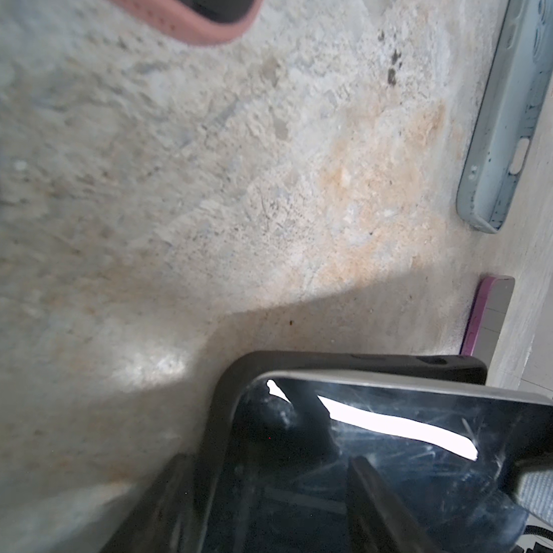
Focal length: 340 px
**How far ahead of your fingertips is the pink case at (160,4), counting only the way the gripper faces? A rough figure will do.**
1 centimetre

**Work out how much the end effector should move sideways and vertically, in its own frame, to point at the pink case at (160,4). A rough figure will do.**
Left: 2 centimetres, then up: 10 centimetres

